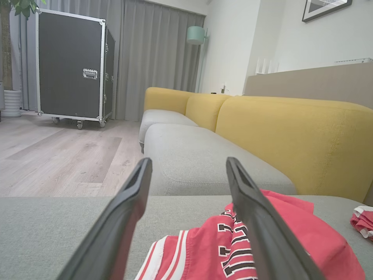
[request] Are the camera and the black wheeled flight case near (x=71, y=66) less than 4m apart?
[reply] Yep
[request] So how far away from us is the spot at pixel (x=180, y=35) in this picture?
[reply] Looks like 3.45m.
[request] If you measured from the camera, would the spot at pixel (x=5, y=81) or the spot at pixel (x=369, y=236) be closer?
[reply] I'd say the spot at pixel (x=369, y=236).
[request] What is the depth value of the spot at pixel (x=86, y=134)?
[reply] Approximately 2.22m.
[request] What's the distance from my viewpoint to the spot at pixel (x=117, y=81)?
[reply] About 3.37m from the camera.
[request] Tell me the distance between the camera and the spot at pixel (x=153, y=21).
[reply] It's about 3.30m away.
[request] Are the camera and the spot at pixel (x=291, y=88) more than 2.3m apart?
[reply] Nope
